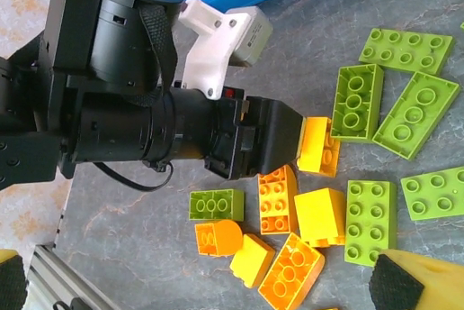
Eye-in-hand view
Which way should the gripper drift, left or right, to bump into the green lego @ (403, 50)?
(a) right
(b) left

a

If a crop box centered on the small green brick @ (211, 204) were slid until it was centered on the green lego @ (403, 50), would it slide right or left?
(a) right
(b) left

a

